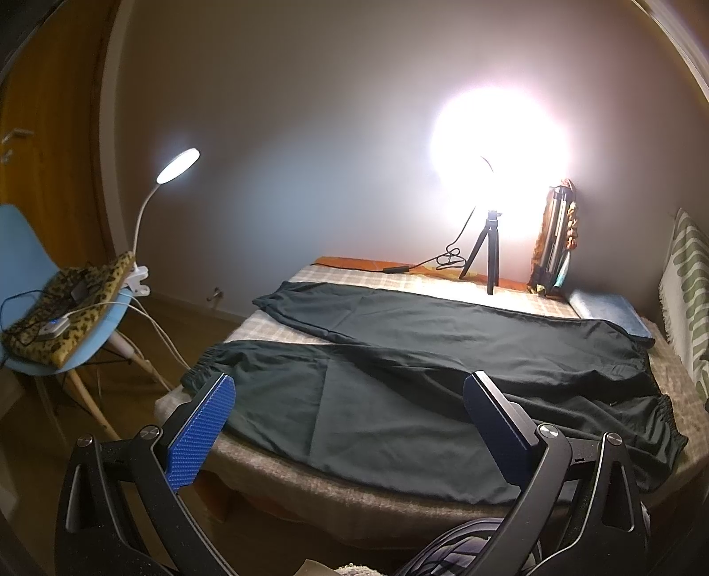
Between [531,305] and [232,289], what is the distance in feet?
3.40

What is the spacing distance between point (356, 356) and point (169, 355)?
94.8cm

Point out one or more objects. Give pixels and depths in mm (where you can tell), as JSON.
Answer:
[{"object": "small black tripod", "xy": [491, 254], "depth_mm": 583}, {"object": "leopard-print cushion", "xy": [65, 307]}]

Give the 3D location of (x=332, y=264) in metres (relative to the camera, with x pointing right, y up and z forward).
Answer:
(-0.055, 0.068, 0.764)

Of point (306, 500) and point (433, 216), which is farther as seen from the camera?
point (433, 216)

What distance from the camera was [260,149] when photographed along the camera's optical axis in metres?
0.74

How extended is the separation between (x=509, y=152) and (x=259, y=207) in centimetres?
76.1

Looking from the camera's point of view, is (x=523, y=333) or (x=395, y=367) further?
(x=523, y=333)

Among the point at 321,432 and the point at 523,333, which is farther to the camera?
the point at 523,333

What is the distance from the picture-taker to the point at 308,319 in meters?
0.50

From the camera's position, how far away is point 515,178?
0.55m

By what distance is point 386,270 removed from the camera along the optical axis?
27.70 inches

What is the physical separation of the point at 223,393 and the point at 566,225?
74.3cm

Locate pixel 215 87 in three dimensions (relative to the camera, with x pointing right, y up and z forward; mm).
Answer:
(-475, 703, 663)

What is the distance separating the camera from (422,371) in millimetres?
338

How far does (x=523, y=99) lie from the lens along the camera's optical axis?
44.4 cm

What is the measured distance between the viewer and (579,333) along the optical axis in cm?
40.8

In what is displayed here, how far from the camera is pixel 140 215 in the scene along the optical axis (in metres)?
0.46
